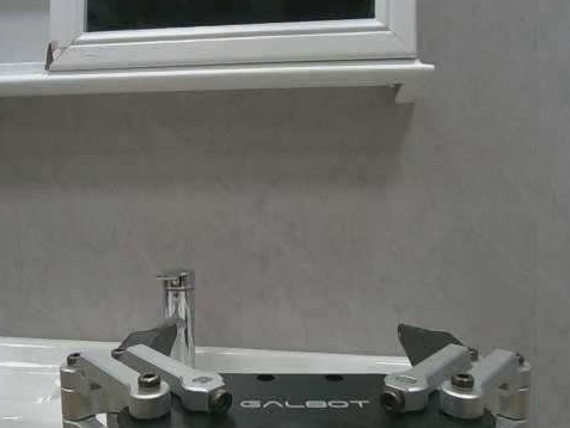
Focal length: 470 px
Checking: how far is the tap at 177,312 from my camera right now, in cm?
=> Roughly 60.5 cm.
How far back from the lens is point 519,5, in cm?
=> 66.8 cm.
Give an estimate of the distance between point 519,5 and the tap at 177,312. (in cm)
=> Around 63.3 cm, point to point.
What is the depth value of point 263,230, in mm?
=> It's 688 mm away.
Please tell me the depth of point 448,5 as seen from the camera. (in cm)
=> I'd say 67.7 cm.
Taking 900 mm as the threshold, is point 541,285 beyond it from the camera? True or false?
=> false
